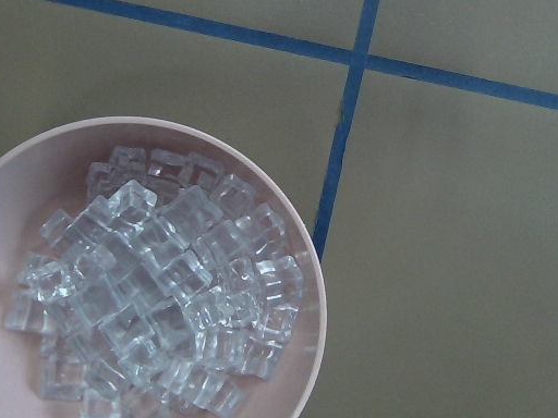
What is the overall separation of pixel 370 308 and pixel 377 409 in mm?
73

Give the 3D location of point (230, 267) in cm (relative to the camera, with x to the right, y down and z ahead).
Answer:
(-2.8, 3.4, 29.5)

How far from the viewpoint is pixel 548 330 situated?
353 millimetres

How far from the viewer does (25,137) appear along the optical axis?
1.126 feet

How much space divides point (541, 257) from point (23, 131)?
14.41 inches

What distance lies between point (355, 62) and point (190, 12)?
0.12 meters

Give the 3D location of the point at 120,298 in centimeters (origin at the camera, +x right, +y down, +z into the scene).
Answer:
(-9.2, 5.2, 29.5)

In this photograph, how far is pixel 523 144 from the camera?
34.1cm

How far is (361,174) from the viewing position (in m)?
0.34

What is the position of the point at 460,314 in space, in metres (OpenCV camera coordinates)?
(0.126, 0.073, 0.353)

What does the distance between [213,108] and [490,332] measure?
24.8 cm

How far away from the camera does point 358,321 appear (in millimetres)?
353

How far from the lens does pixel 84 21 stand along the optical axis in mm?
336

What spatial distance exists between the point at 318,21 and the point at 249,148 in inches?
3.85

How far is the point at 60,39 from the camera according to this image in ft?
1.10

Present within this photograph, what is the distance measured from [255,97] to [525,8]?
192 mm

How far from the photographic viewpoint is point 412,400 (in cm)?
35.8

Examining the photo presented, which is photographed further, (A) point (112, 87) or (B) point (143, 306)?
(A) point (112, 87)

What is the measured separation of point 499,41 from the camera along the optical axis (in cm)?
33.5

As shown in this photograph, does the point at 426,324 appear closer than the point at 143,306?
No

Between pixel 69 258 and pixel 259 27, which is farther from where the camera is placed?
pixel 259 27
